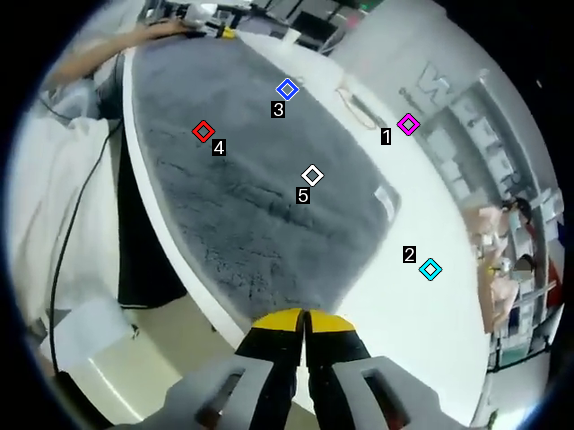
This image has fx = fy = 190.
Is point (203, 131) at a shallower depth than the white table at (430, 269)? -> Yep
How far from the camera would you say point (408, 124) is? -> Around 1.838 m
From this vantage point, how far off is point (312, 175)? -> Around 0.209 m
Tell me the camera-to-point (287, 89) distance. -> Around 0.284 m
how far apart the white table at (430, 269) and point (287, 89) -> Around 0.437 m
